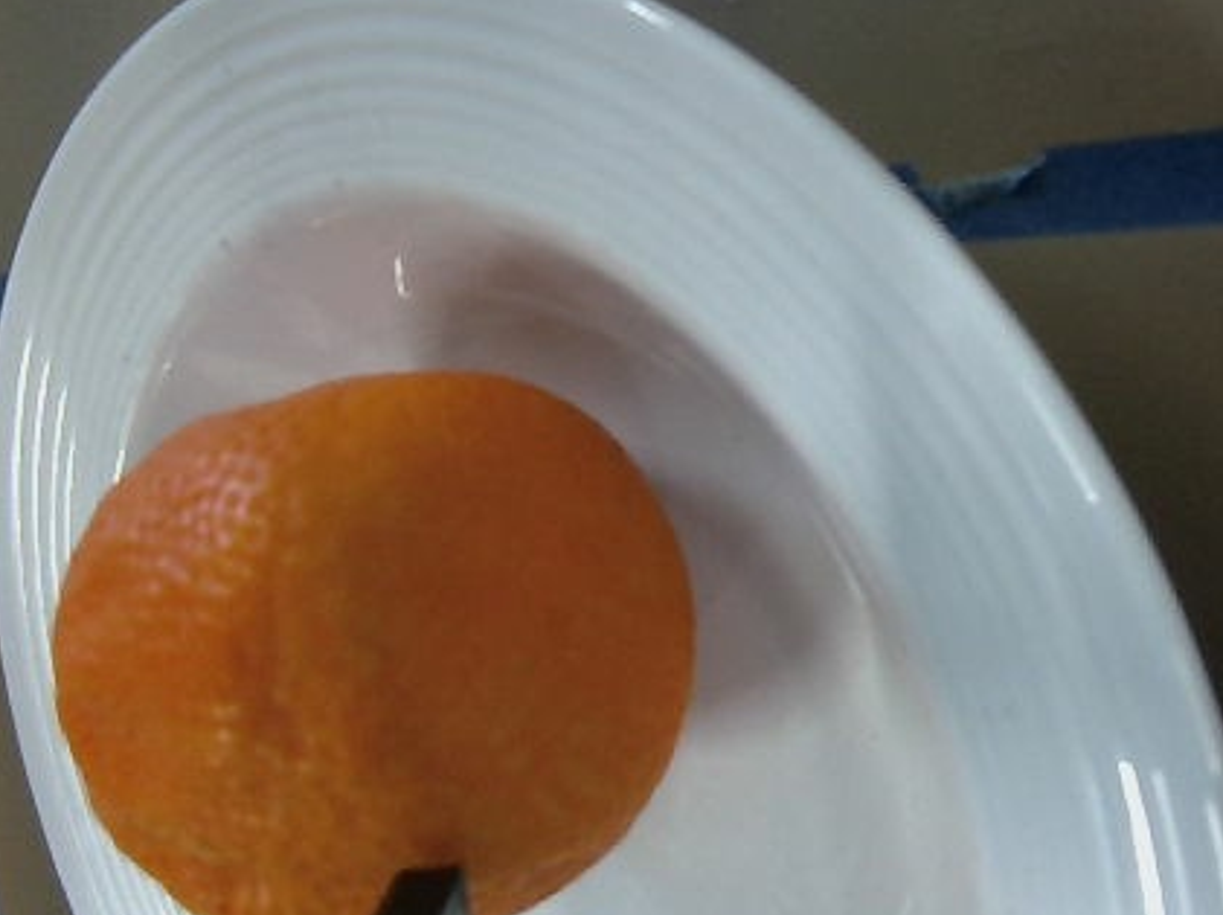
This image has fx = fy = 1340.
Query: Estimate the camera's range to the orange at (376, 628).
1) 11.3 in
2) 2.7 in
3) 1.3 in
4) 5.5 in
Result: 4)
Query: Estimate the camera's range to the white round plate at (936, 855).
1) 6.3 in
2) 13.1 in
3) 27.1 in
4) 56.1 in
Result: 1)
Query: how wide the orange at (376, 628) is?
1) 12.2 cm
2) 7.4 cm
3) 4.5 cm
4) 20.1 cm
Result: 2)
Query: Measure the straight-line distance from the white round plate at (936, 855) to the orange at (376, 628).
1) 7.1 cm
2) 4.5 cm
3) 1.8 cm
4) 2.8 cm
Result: 1)
